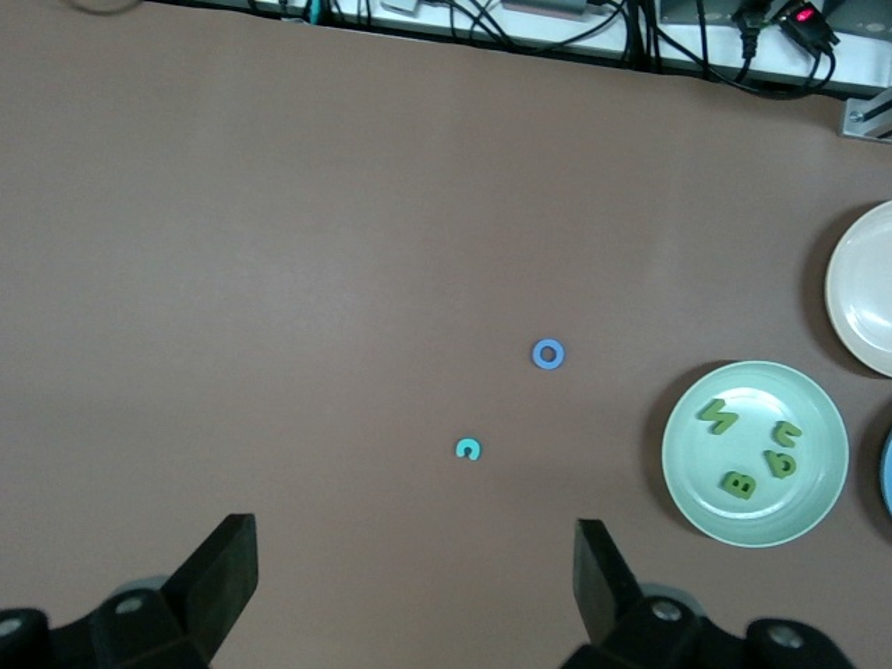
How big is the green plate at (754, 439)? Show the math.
Physical size ≈ 19.5 cm
Edges: (689, 519), (819, 389)
Apparent size = √((819 − 689)² + (519 − 389)²) = 184 px
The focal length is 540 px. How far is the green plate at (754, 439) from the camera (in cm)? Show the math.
Distance = focal length × physical size / apparent size = 540 × 19.5 / 184 = 57.2 cm
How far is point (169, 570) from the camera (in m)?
0.593
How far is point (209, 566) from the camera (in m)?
0.122
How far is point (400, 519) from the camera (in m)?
0.592
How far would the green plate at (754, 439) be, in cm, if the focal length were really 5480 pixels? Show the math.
Distance = focal length × physical size / apparent size = 5480 × 19.5 / 184 = 580.8 cm
